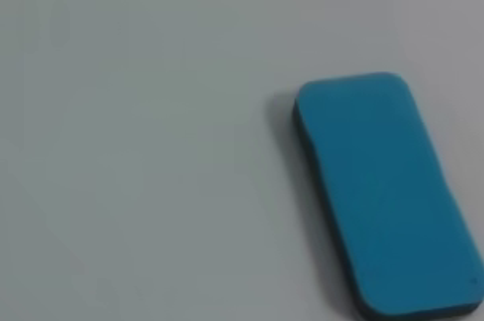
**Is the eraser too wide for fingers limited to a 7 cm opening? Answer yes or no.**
No

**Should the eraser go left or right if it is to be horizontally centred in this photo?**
Left

